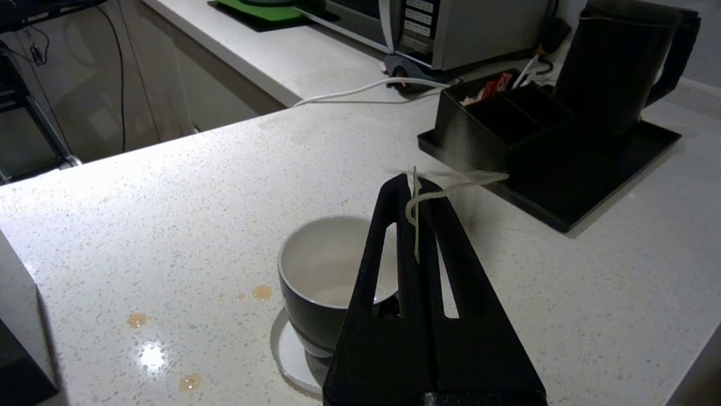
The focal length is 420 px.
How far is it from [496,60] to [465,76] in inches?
4.38

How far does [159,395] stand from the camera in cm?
30.9

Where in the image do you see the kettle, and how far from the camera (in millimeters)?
(616,59), 539 millimeters

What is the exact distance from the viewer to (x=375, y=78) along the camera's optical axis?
0.791 meters

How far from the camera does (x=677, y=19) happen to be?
0.516 meters

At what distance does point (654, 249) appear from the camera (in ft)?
1.474

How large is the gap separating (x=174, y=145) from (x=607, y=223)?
566 mm

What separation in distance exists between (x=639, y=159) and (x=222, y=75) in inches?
36.02

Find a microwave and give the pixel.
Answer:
(464, 15)

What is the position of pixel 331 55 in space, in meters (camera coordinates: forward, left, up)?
(0.882, 0.059, 0.309)

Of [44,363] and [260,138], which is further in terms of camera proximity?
[260,138]

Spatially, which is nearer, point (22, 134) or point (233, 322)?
point (233, 322)

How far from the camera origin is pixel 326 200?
496 millimetres

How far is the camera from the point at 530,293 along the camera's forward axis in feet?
1.296

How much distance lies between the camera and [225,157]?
1.835 feet

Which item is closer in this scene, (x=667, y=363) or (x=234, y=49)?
(x=667, y=363)

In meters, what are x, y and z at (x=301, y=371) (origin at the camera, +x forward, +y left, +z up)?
(0.326, 0.046, -0.133)

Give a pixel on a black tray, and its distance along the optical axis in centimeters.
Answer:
[579, 180], 53.7 centimeters

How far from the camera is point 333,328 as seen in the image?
27.2 cm

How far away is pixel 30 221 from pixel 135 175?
0.374 feet
